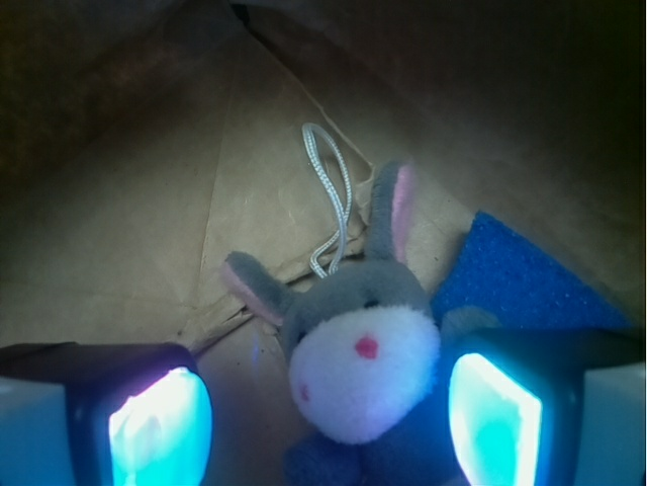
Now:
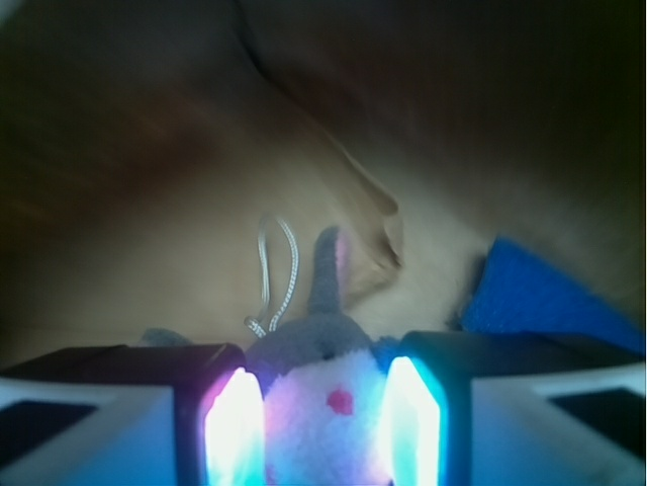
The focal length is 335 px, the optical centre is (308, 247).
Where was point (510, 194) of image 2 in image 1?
[502, 165]
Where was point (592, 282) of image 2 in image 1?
[589, 271]
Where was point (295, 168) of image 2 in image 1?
[271, 128]
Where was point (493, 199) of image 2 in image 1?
[484, 170]
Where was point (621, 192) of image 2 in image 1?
[629, 168]
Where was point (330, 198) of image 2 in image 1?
[304, 162]
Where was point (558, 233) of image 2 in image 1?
[554, 212]
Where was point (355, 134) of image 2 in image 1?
[337, 91]
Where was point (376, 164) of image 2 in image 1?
[357, 126]
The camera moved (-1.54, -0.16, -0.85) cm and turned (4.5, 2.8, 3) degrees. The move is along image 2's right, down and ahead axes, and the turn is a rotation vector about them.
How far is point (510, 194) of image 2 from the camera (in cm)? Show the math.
In image 1: (502, 165)
Lens distortion: too large to triangulate
Depth ≈ 10.4 cm
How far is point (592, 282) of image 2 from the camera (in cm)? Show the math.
In image 1: (589, 271)
Lens distortion: too large to triangulate
Depth ≈ 9.7 cm
